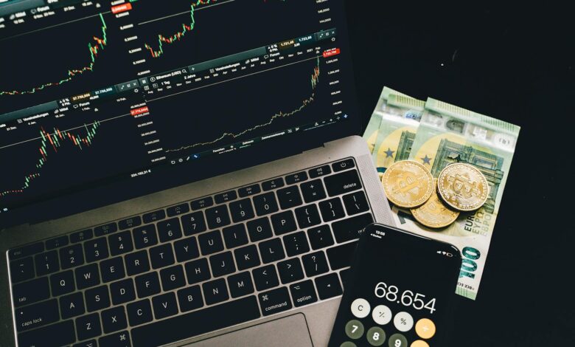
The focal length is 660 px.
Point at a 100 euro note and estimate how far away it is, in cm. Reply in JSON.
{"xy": [478, 152], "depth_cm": 51.8}
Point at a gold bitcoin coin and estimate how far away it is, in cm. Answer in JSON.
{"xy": [408, 184], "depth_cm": 50.5}
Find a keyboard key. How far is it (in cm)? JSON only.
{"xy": [37, 315], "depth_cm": 46.0}
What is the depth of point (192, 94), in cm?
43.7
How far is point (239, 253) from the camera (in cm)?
46.1
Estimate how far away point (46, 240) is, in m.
0.47
